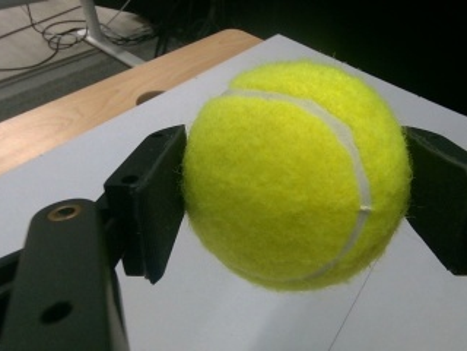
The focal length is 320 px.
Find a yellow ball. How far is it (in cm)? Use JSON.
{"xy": [296, 174], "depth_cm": 7.9}
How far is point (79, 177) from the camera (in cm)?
28.0
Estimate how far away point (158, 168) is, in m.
0.08
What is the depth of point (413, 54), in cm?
93.4
